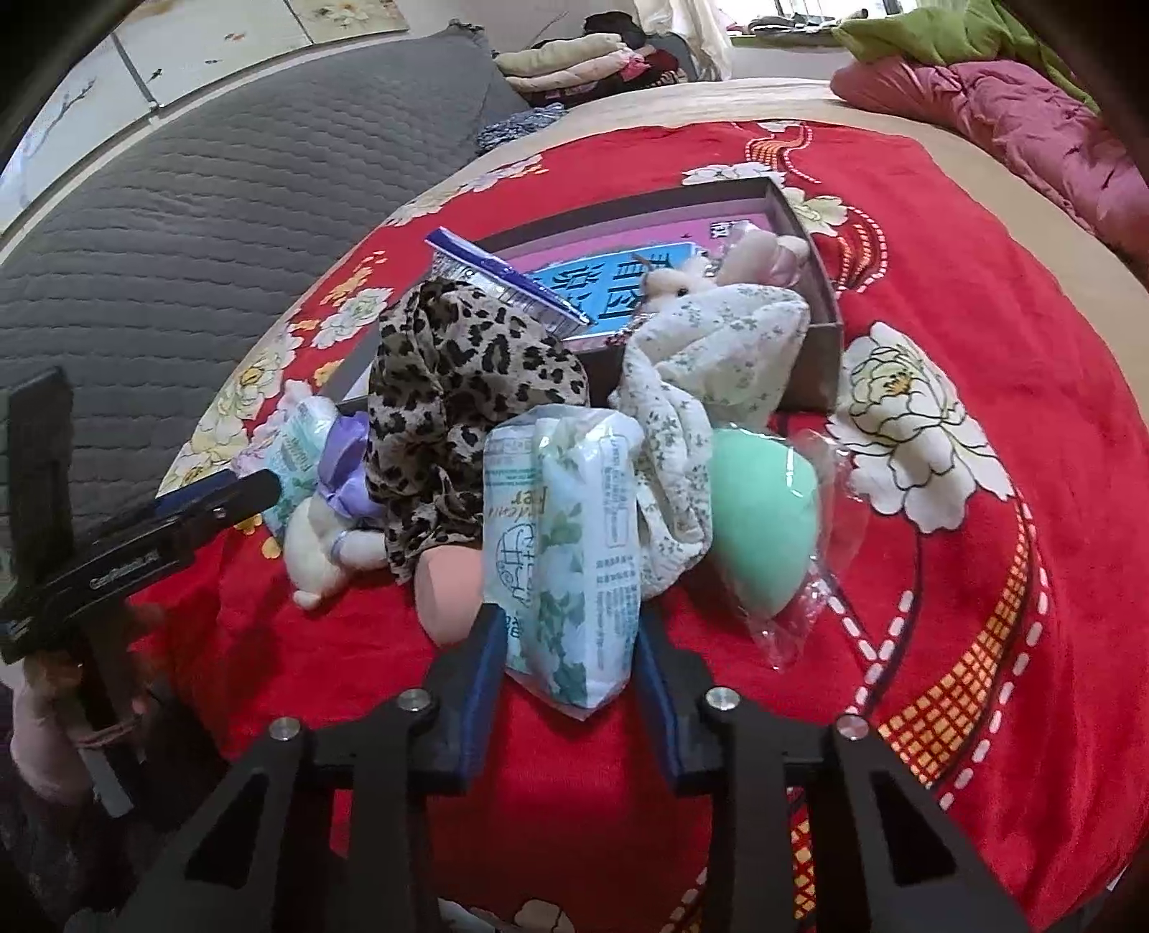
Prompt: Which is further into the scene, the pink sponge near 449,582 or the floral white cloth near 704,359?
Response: the pink sponge

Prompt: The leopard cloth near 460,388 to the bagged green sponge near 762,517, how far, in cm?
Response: 9.3 cm

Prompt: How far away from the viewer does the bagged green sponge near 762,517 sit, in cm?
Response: 10.8 cm

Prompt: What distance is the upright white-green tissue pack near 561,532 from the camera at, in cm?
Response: 10.1 cm

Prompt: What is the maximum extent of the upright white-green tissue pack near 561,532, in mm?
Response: 78 mm

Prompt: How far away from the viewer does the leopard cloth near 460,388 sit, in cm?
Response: 12.5 cm

